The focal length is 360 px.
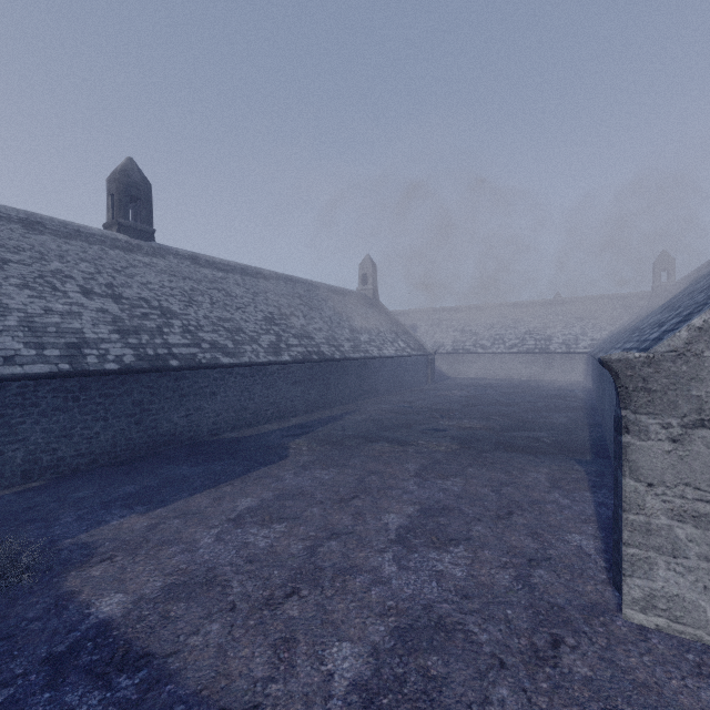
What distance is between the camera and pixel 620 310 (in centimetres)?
3691

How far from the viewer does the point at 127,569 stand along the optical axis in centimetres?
559

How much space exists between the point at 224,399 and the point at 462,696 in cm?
1280

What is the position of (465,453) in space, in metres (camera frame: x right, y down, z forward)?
(3.59, 3.19, 11.53)

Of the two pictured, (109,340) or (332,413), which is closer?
(109,340)

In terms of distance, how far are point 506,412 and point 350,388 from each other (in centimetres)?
910

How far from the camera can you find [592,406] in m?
20.1

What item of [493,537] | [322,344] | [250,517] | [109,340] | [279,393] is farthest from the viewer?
[322,344]

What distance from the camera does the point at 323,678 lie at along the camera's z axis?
12.1ft

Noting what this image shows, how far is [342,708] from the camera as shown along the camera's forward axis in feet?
11.1

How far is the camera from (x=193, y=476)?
31.8 ft

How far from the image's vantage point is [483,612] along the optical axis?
458cm

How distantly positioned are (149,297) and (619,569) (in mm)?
16609

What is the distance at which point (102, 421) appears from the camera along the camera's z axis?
424 inches

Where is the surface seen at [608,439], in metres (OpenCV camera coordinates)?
(8.49, 2.84, 11.89)

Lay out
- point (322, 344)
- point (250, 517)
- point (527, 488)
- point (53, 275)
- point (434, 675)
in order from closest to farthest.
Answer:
point (434, 675), point (250, 517), point (527, 488), point (53, 275), point (322, 344)

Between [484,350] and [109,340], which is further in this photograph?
[484,350]

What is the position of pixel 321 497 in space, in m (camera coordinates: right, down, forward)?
(-0.78, 3.30, 8.21)

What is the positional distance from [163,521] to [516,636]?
6459 mm

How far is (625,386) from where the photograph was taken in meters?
4.38

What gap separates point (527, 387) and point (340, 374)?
1754 centimetres

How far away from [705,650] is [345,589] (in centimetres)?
420
